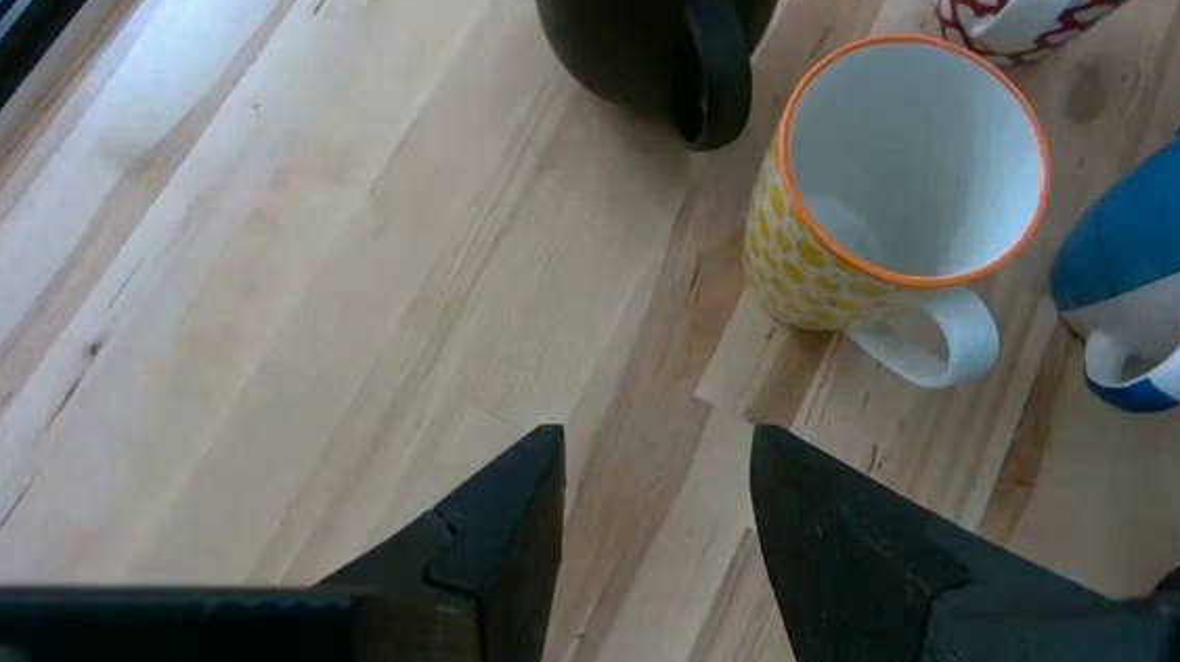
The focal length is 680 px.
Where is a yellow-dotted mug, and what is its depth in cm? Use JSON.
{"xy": [902, 187], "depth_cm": 27.4}
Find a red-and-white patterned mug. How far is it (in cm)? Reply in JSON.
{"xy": [1017, 1], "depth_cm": 23.9}
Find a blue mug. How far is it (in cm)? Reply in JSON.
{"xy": [1162, 279], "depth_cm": 23.4}
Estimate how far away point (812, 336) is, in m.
0.304
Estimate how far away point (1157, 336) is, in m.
0.249
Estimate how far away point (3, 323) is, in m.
0.304
